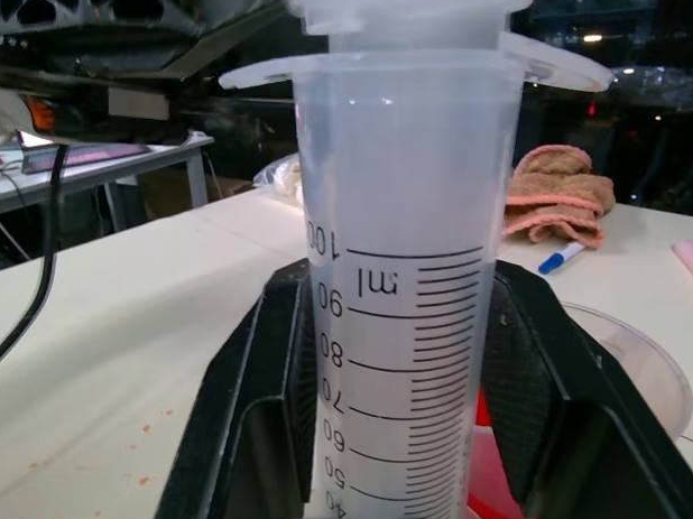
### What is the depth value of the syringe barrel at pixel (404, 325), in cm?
7.1 centimetres or so.

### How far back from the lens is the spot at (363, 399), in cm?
That's 7.9 centimetres.

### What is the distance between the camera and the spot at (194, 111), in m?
That's 0.118 metres.

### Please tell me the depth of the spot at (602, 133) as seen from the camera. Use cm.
Depth: 91.1 centimetres.

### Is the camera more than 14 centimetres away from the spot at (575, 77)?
No

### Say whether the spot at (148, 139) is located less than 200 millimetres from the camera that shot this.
Yes

